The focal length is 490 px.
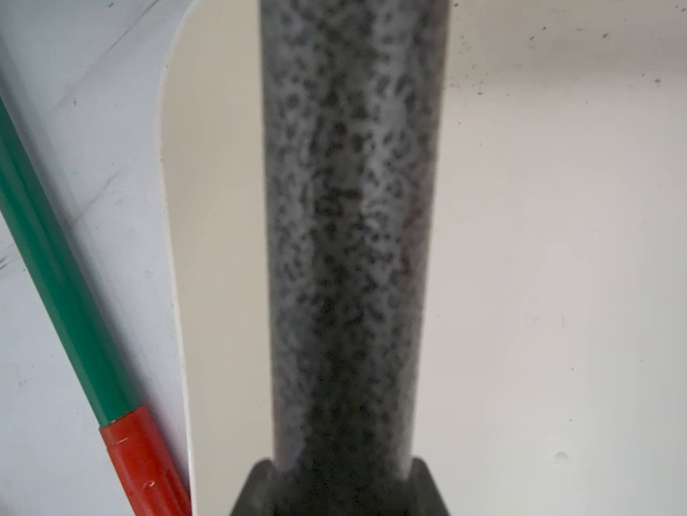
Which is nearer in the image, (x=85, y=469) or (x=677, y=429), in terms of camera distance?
(x=677, y=429)

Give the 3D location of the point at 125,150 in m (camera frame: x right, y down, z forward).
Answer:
(-0.113, -0.053, 0.250)

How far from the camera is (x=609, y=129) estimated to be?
0.580 feet

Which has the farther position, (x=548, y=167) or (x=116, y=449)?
(x=116, y=449)

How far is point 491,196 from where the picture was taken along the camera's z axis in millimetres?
194

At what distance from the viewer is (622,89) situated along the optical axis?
172mm

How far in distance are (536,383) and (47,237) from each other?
24.6 centimetres

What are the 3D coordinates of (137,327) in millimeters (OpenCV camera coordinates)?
(-113, 34, 272)

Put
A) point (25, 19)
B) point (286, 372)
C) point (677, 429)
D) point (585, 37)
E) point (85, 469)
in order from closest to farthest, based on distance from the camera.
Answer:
point (286, 372), point (585, 37), point (677, 429), point (25, 19), point (85, 469)

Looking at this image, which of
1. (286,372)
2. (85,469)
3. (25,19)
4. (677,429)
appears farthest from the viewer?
(85,469)

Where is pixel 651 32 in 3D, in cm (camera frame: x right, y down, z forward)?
(10.9, -7.5, 16.6)

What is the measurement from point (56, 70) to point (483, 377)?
0.259 metres

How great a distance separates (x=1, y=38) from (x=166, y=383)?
20.0 centimetres

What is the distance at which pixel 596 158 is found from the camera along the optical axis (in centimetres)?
18.0

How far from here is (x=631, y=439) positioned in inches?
7.86

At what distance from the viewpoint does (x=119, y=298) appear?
0.271 m

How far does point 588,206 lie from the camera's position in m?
0.185

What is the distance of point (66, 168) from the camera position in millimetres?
265

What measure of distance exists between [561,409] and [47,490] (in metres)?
0.308

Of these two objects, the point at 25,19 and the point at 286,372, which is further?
the point at 25,19

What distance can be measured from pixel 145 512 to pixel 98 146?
18.1 centimetres

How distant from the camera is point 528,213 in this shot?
192 mm
